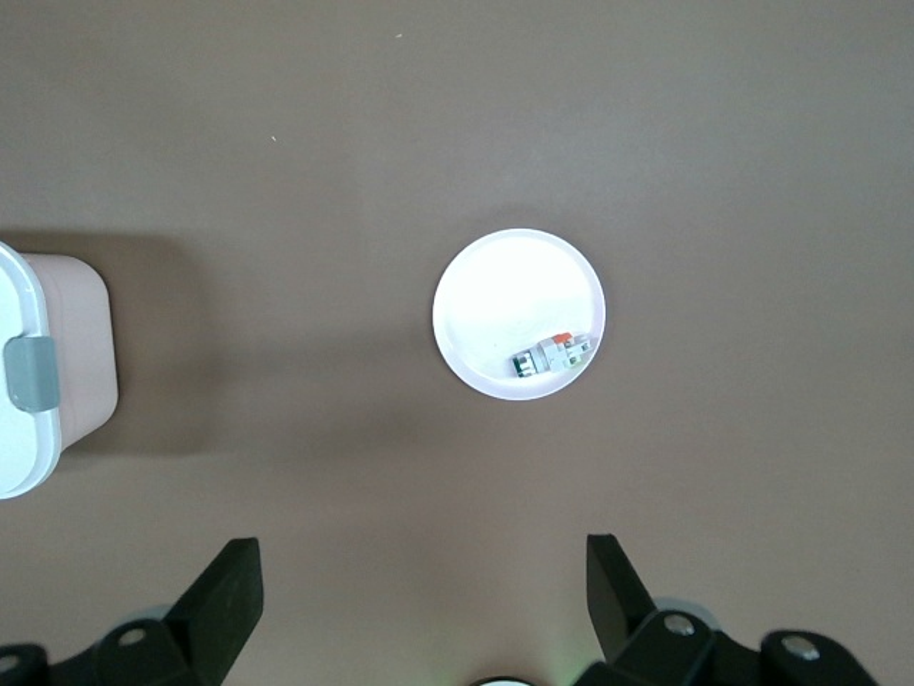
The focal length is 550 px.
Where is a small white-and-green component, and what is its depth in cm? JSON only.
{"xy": [550, 355], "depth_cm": 58.9}
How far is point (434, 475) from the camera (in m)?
0.642
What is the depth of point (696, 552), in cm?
65.6
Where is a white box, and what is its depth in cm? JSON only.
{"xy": [37, 358], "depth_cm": 46.3}
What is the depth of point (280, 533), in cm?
65.8
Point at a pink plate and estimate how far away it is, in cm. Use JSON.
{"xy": [493, 306], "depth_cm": 60.3}
